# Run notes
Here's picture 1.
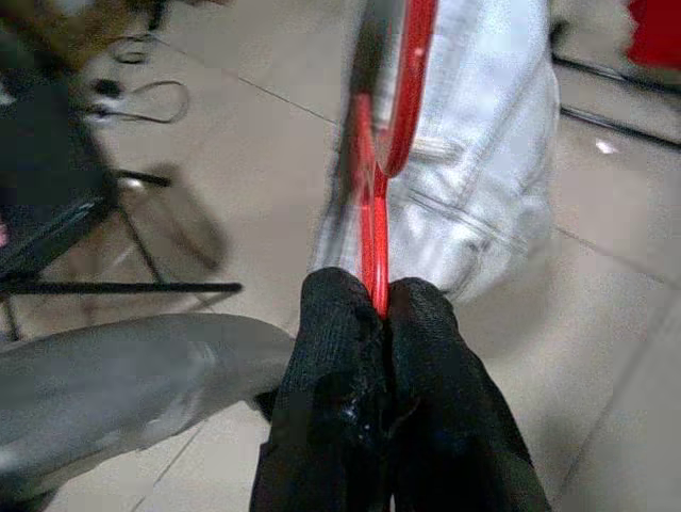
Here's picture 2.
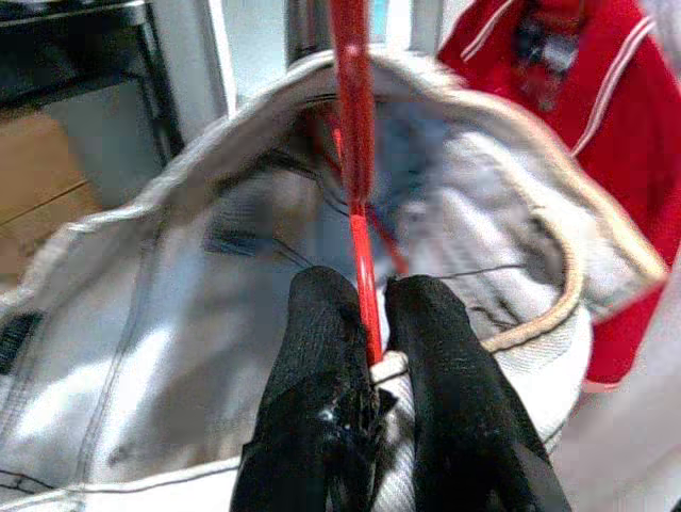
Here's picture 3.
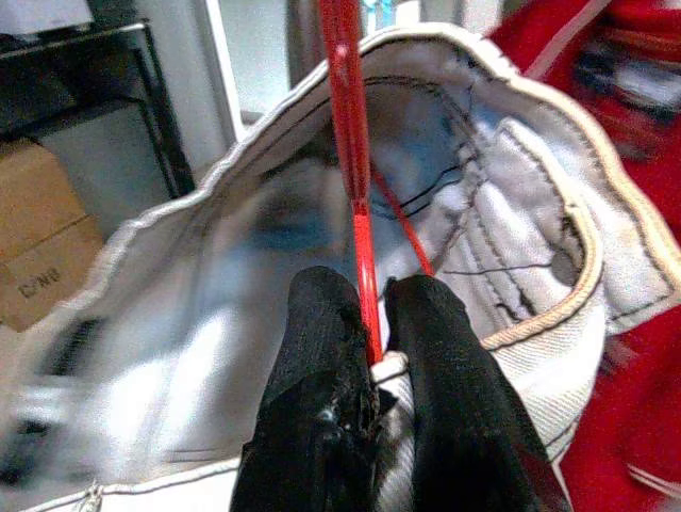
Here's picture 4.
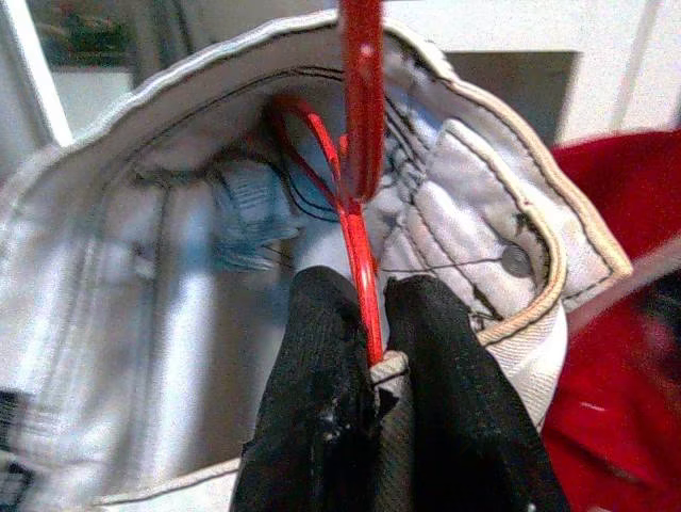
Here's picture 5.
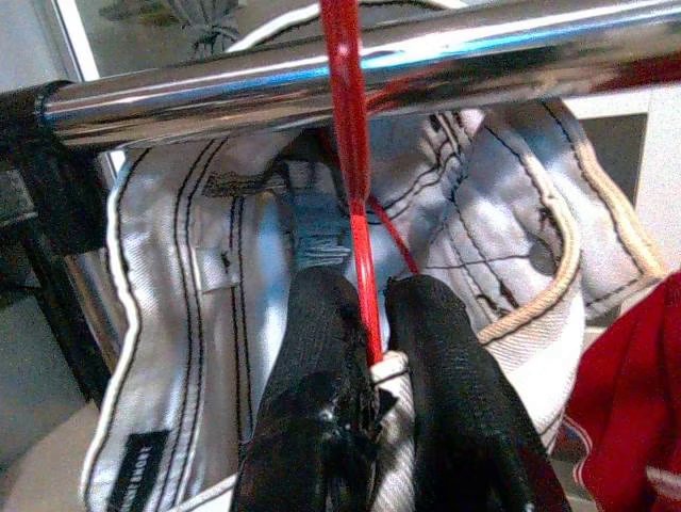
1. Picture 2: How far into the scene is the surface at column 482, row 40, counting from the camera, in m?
approximately 0.422m
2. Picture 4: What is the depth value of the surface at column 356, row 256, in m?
approximately 0.090m
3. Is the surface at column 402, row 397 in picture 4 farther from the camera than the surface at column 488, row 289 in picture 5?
no
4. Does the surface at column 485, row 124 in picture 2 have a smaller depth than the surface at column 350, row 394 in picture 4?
no
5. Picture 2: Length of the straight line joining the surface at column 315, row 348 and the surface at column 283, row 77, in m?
approximately 0.072m
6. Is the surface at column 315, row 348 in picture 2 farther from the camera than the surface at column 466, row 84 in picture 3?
no
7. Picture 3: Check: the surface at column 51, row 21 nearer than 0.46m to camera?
no
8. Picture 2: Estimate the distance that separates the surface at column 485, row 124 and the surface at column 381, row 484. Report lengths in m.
approximately 0.095m
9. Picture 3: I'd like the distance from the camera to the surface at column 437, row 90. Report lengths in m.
approximately 0.137m
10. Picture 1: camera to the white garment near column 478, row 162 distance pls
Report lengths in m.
approximately 0.269m
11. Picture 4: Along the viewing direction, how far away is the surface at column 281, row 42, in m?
approximately 0.104m
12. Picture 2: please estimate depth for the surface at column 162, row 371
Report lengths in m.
approximately 0.145m
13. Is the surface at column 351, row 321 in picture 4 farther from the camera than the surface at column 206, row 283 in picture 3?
no
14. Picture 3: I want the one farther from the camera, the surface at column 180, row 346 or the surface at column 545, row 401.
the surface at column 180, row 346
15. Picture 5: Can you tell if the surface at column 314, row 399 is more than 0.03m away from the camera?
yes
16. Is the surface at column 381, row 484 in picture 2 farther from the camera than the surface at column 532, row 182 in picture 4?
no
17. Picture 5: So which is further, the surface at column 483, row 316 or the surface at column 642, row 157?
the surface at column 642, row 157
